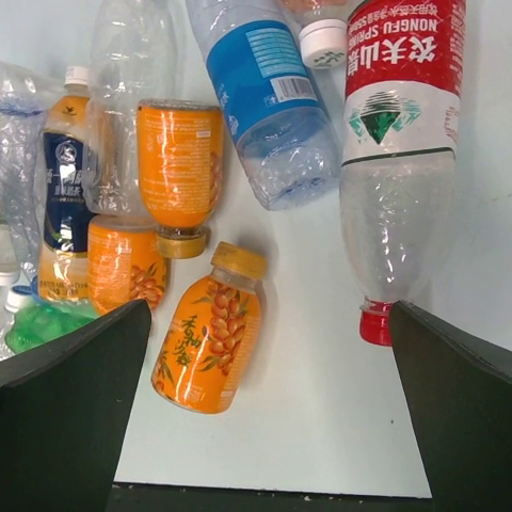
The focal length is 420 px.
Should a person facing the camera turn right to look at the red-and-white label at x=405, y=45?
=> No
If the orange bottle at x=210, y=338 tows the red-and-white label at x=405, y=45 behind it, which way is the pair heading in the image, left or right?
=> Left
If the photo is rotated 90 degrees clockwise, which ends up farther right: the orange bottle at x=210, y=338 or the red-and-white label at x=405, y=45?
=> The red-and-white label
